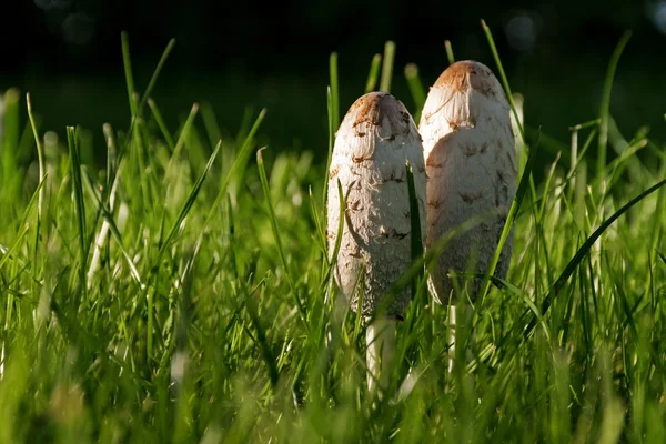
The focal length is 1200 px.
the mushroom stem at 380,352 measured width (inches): 0.5
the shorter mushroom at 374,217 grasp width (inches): 1.8
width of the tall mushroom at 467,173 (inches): 1.6
